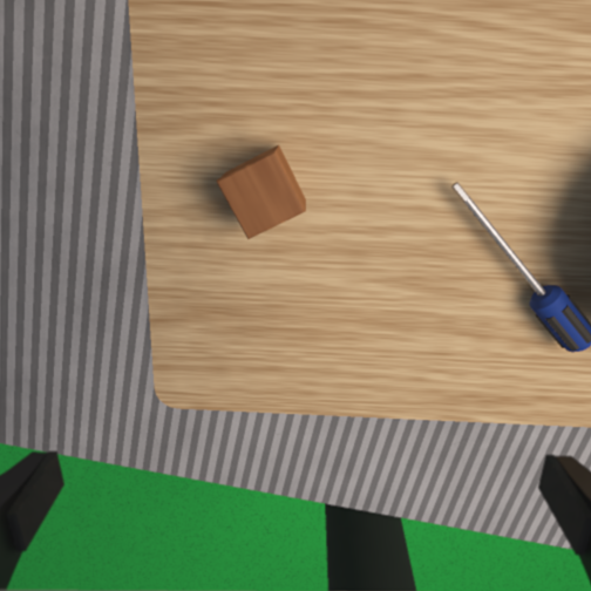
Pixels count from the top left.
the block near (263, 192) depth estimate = 10 inches
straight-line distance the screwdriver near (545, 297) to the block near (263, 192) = 6 inches
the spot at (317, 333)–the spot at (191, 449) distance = 4 inches
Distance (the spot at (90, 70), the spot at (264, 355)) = 7 inches
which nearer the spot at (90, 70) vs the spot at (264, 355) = the spot at (90, 70)
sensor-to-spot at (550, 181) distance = 11 inches
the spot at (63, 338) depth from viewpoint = 12 inches
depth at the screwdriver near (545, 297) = 11 inches
